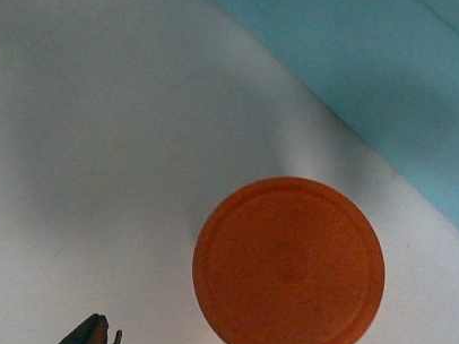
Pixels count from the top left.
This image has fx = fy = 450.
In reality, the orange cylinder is 4.6 centimeters wide.
